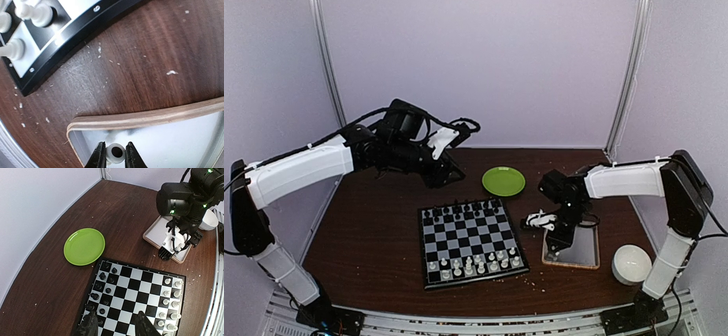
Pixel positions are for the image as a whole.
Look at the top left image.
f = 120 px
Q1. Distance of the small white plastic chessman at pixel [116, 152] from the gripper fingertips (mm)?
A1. approx. 11 millimetres

